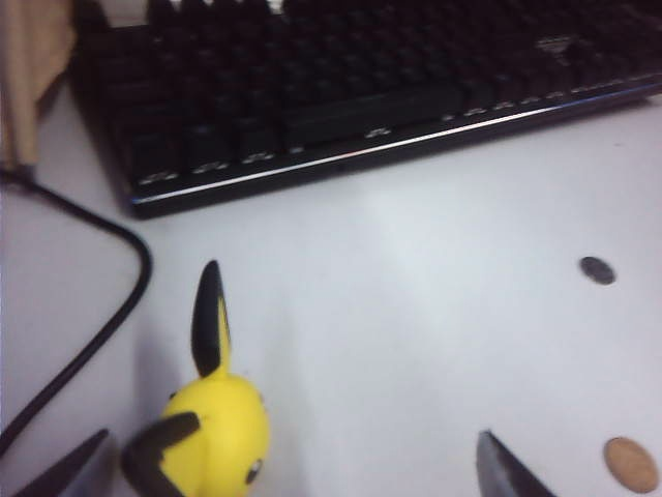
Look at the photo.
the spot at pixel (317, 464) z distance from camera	15.8 cm
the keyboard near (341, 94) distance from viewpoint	24.8 cm
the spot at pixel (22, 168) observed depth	21.1 cm
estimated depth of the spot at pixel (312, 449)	16.0 cm
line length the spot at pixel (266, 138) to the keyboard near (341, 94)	5.3 cm
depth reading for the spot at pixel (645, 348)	21.6 cm
